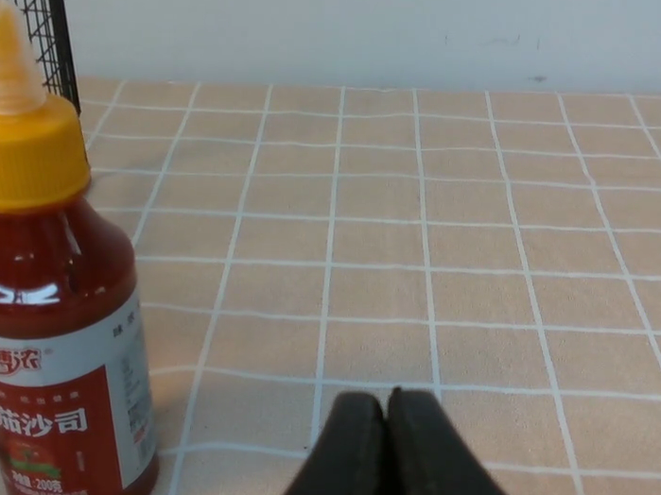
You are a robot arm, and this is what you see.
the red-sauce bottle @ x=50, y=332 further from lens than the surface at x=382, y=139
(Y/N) N
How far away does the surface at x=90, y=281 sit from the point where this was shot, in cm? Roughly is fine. 25 centimeters
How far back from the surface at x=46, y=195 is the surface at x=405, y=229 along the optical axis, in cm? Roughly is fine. 22 centimeters
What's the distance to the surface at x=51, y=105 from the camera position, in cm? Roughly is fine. 25 centimeters
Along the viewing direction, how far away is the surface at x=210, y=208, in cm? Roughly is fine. 47 centimeters
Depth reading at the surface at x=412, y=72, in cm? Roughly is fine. 61 centimeters
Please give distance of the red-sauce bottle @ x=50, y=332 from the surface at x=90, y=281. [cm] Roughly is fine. 2 centimeters
